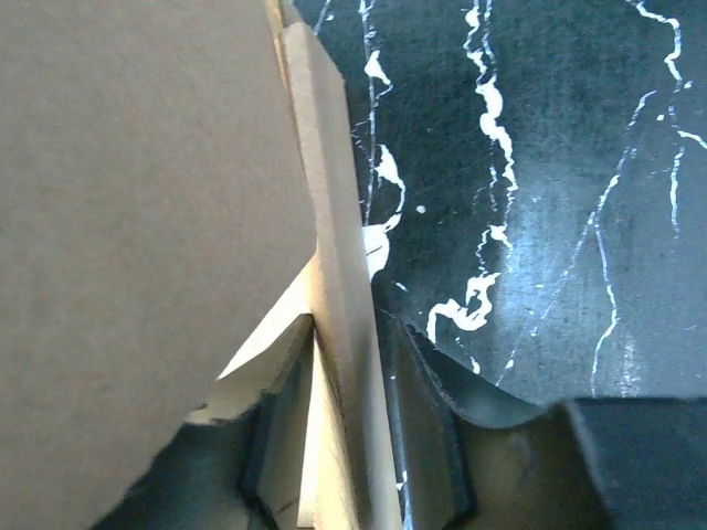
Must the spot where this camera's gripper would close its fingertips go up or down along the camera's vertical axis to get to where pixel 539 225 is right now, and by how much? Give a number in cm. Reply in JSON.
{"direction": "up", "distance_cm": 3.5}

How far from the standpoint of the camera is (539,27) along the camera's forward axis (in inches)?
5.43

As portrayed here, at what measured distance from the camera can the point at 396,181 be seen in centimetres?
15.5

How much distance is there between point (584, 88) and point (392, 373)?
0.120 m

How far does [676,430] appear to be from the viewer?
3.2 cm

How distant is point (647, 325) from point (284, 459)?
0.442 ft

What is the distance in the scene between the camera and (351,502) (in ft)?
0.430

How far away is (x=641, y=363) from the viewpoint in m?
0.153

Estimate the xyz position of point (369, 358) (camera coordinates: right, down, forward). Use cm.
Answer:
(0.4, 3.1, 15.1)

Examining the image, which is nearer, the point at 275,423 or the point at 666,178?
the point at 275,423

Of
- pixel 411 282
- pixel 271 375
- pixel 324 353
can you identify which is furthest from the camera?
pixel 411 282

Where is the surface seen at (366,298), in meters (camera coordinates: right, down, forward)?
(0.003, 0.010, 0.155)

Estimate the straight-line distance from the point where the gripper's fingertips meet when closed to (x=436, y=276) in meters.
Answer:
0.036

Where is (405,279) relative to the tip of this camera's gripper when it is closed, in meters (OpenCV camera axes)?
(0.020, -0.016, 0.012)

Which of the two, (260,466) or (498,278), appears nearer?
(260,466)

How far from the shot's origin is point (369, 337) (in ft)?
0.505

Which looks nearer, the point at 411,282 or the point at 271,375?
the point at 271,375

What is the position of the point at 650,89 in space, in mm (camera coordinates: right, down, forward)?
(93, -57, 136)

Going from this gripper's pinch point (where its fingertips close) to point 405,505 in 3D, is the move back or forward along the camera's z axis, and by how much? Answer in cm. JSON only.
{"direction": "forward", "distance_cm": 2.6}

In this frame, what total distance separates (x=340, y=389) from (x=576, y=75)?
125 millimetres

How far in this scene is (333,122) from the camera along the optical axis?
0.430 feet

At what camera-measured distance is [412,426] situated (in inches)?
3.66

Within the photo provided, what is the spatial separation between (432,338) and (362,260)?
0.133ft

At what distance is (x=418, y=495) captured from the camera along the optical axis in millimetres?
88

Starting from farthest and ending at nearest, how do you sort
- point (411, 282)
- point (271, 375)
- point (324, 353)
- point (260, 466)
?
point (411, 282) → point (324, 353) → point (271, 375) → point (260, 466)

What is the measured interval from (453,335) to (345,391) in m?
0.051

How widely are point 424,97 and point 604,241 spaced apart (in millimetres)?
79
